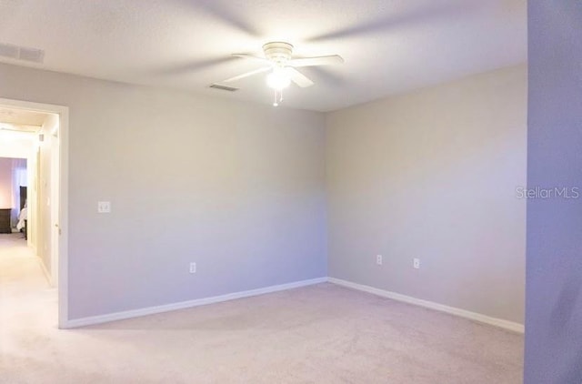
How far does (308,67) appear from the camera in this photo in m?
3.50

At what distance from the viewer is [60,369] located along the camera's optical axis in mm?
2721

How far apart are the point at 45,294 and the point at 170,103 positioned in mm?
2762

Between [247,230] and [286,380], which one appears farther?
[247,230]

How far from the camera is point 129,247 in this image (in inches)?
156

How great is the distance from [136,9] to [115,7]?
0.41ft

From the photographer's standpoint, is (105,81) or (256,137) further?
(256,137)

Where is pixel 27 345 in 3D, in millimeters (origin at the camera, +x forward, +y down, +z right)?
(3150, 1233, -2119)

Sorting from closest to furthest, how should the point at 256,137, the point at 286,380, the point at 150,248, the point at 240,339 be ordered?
the point at 286,380, the point at 240,339, the point at 150,248, the point at 256,137

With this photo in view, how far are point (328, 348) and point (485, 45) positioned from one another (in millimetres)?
2641

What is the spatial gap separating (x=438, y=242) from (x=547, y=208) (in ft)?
9.71

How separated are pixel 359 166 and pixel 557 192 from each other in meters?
3.76

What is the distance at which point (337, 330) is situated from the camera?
3502 millimetres

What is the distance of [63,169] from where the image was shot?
363 cm

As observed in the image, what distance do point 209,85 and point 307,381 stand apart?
2.98 meters

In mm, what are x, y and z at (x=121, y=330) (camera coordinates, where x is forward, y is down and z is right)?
(3518, 1246, -1524)

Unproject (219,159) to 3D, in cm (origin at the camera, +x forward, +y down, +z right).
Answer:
(459, -38, -84)

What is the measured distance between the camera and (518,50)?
10.2 ft

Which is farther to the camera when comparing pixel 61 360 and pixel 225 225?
pixel 225 225

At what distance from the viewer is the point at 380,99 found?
15.5 feet

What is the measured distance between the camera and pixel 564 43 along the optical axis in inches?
49.9

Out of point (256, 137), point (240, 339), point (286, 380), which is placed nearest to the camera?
point (286, 380)

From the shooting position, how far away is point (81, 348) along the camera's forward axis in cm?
311
